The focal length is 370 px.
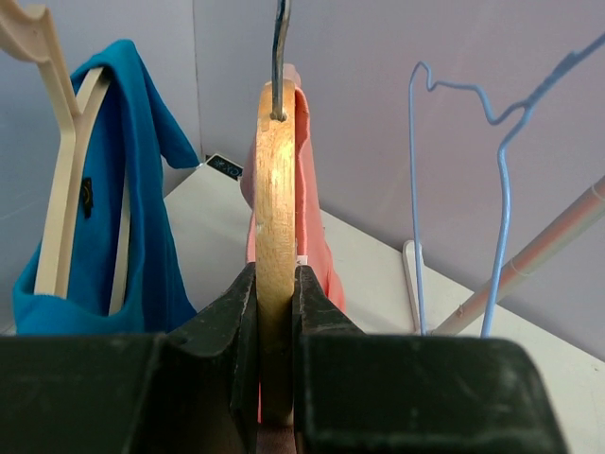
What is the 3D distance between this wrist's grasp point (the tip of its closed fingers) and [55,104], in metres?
0.126

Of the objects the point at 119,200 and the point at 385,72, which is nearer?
the point at 119,200

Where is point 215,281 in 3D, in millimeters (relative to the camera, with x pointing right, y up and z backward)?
(-128, -81, -593)

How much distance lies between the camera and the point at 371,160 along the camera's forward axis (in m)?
0.601

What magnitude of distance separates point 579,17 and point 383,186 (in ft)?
1.066

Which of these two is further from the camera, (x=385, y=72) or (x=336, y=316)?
(x=385, y=72)

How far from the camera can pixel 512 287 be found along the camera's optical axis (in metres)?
0.384

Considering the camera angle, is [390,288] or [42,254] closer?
[42,254]

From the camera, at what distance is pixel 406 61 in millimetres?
468

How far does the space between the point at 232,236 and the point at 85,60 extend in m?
0.331

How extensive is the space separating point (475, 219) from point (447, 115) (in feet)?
0.595

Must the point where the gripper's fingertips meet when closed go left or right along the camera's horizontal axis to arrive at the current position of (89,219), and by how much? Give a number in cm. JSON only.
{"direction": "left", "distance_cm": 10.6}

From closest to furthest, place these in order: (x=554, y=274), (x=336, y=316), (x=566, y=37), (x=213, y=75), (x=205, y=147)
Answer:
(x=336, y=316) → (x=566, y=37) → (x=554, y=274) → (x=213, y=75) → (x=205, y=147)

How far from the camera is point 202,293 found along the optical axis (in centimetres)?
57.7

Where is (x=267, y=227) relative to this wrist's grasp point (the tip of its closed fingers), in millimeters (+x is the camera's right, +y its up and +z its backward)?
(-3, 18, 43)

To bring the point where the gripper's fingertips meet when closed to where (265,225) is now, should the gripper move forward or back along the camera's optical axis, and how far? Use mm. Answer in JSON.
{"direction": "back", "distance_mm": 43}

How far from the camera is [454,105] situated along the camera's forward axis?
47.7 centimetres

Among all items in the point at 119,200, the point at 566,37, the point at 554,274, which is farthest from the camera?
the point at 554,274

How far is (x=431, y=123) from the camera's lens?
0.509 meters

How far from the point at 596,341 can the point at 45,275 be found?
0.770 metres

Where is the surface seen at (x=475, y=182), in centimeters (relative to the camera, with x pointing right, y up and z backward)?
(26.1, 7.0, -53.6)

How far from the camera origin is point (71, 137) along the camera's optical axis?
0.169 metres

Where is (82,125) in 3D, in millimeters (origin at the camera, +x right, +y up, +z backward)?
(-105, 52, -182)

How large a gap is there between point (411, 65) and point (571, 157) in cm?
22.4

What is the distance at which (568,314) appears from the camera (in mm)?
599

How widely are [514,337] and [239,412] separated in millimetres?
682

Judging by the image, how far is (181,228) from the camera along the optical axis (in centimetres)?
64.2
